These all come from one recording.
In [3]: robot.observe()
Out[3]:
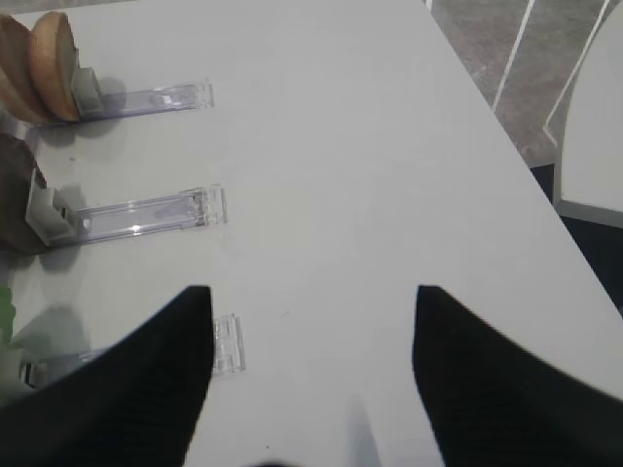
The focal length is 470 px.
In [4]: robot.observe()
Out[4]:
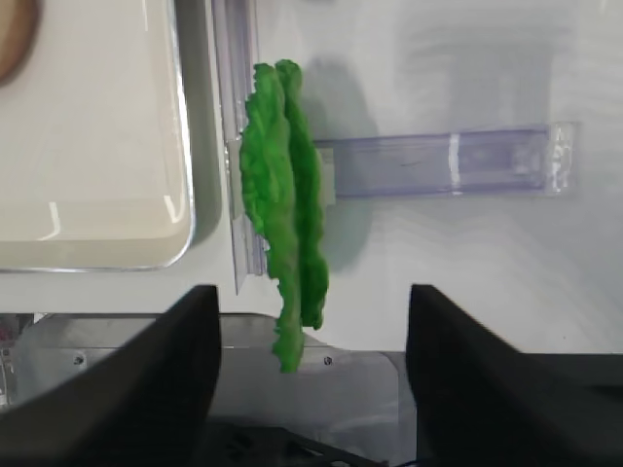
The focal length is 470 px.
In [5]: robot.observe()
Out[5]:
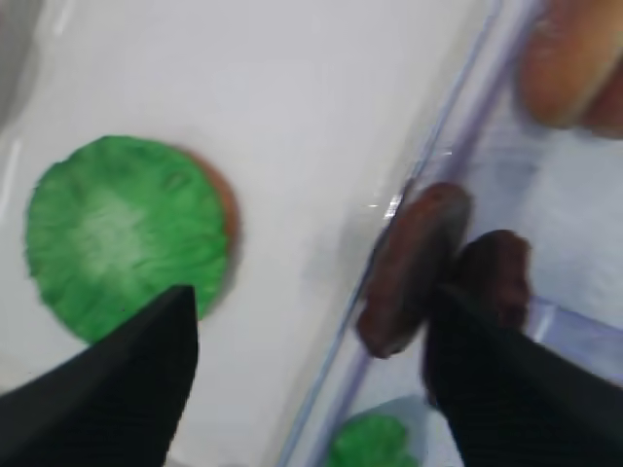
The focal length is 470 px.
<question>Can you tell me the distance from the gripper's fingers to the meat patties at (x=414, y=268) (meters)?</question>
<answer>0.096</answer>
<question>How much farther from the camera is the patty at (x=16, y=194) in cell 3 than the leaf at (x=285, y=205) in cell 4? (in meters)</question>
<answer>0.197</answer>
